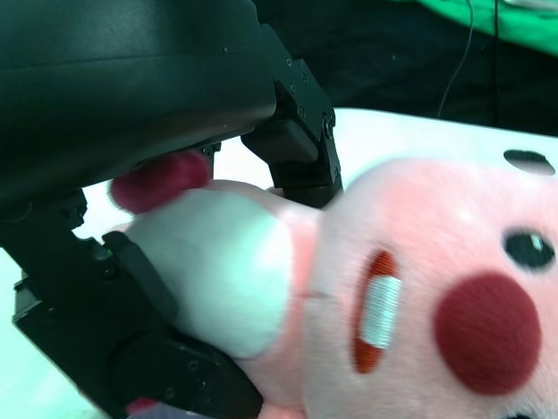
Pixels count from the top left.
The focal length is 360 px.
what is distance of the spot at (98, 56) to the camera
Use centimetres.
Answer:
5.7 centimetres
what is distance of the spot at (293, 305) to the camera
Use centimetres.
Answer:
7.7 centimetres
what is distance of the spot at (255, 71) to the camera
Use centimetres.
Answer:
8.1 centimetres
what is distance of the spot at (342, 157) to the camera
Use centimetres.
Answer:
39.1 centimetres
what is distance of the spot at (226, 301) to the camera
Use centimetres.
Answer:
8.0 centimetres
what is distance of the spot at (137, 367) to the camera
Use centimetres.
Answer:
7.7 centimetres
